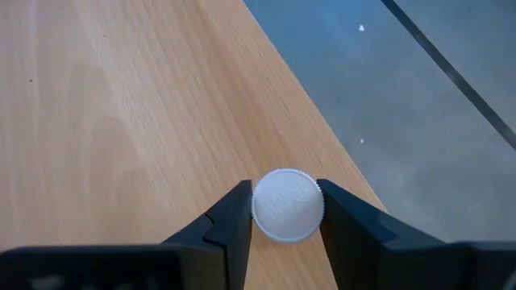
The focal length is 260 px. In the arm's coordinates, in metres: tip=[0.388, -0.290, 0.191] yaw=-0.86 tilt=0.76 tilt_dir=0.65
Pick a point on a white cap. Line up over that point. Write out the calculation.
White cap: pixel (287, 205)
Going straight down, the gripper lands at: (288, 189)
Error right in the picture: about -0.002 m
Error up in the picture: about -0.009 m
Picture right, in the arm's axes = (cos(yaw), sin(yaw)) = (cos(-0.86), sin(-0.86)) = (0.652, -0.758)
Picture up, in the arm's axes = (-sin(yaw), cos(yaw)) = (0.758, 0.652)
Move = error right * picture right + error up * picture up = -0.002 * (0.652, -0.758) + (-0.009) * (0.758, 0.652) = (-0.008, -0.004) m
New position = tip + move = (0.388, -0.290) + (-0.008, -0.004) = (0.380, -0.294) m
Length of the move = sqrt((-0.008)^2 + (-0.004)^2) = 0.009 m
Already lined up (within 0.02 m)? 0.009 < 0.02, so yes
